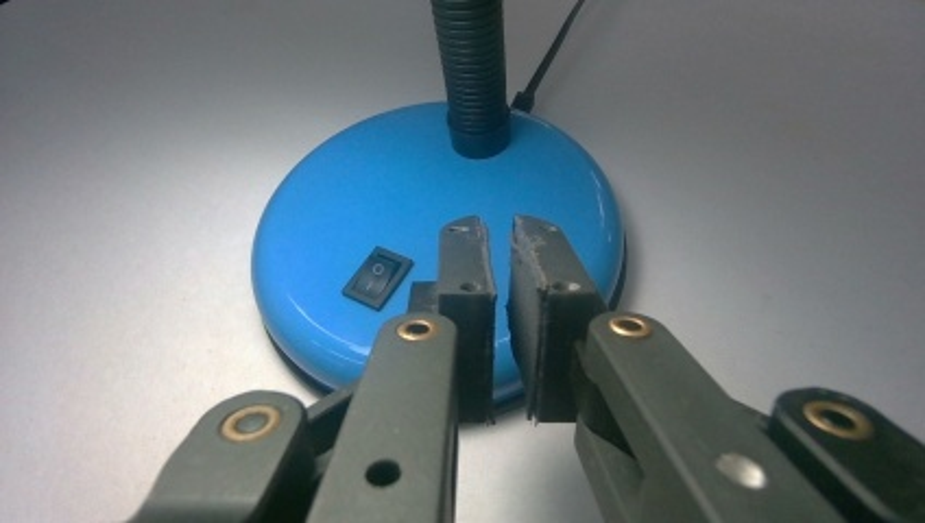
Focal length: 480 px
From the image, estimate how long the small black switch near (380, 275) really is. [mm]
approx. 20 mm
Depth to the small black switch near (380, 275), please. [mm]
approx. 155 mm
